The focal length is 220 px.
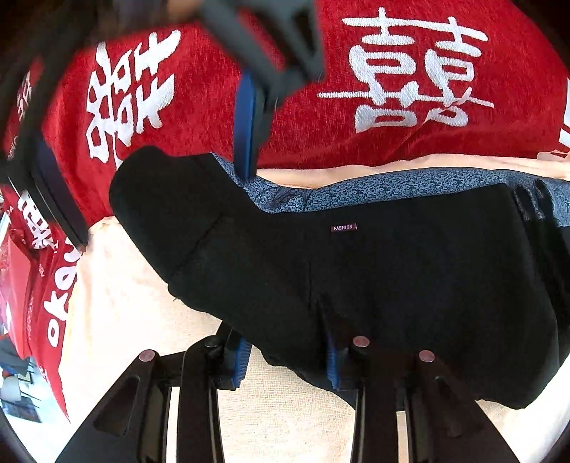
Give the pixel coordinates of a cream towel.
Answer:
[149,320]

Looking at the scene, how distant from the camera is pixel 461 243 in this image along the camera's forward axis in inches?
5.28

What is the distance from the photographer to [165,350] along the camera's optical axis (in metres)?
0.180

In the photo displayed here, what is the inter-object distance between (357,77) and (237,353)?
8.47 inches

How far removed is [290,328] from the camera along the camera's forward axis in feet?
0.268

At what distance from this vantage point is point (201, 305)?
62 mm

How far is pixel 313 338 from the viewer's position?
0.292ft

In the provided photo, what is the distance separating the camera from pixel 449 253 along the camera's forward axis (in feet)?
0.437

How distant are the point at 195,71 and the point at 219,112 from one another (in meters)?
0.052

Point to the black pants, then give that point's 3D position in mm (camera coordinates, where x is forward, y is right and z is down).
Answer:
[374,270], at (143, 61, 21)

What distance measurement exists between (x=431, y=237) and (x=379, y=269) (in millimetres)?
53

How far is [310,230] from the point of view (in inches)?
6.67

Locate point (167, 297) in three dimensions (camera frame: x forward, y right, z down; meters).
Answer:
(0.210, -0.131, 0.063)

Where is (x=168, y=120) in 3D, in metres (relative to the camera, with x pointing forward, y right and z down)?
(0.180, -0.124, -0.126)

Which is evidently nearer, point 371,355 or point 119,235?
point 371,355

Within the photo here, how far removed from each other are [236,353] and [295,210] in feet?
0.432

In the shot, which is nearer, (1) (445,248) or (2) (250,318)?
(2) (250,318)

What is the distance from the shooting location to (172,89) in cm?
15.6

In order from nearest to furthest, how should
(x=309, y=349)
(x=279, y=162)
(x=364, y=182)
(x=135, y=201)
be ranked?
1. (x=135, y=201)
2. (x=309, y=349)
3. (x=364, y=182)
4. (x=279, y=162)

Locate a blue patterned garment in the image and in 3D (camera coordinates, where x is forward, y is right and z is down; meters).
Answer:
(392, 185), at (0.169, 0.090, -0.047)
